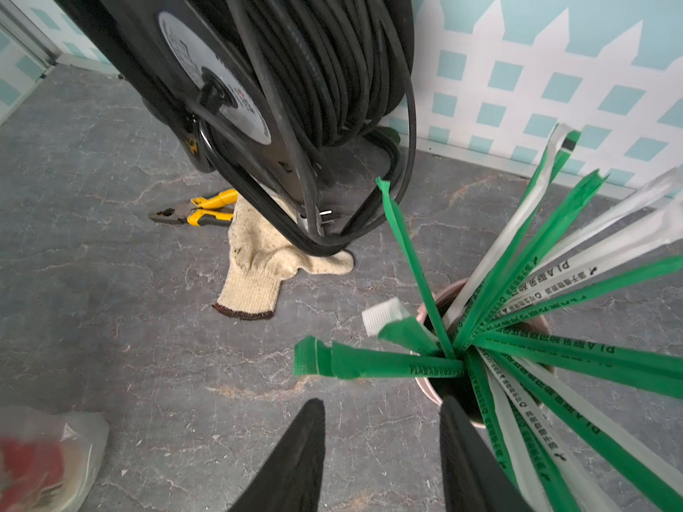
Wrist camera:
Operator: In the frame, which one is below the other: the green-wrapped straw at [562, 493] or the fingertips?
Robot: The green-wrapped straw at [562, 493] appears below the fingertips in the frame.
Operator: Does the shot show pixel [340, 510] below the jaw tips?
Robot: Yes.
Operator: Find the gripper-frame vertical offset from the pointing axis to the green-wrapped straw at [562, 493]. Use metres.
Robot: For the arm to point straight at the green-wrapped straw at [562, 493], its up/down shift in the gripper's frame is 0.054 metres down.
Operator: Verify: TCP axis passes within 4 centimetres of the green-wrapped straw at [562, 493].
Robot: no
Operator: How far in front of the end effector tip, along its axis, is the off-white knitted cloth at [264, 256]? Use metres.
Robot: 0.250 metres.
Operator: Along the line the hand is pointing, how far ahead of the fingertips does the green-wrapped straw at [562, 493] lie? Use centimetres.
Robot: Something like 0.8 centimetres.
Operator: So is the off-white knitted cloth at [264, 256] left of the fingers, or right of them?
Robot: Easy: left.
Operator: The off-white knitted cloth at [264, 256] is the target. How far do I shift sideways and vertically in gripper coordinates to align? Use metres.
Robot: Shift 0.143 metres to the left and 0.071 metres down.
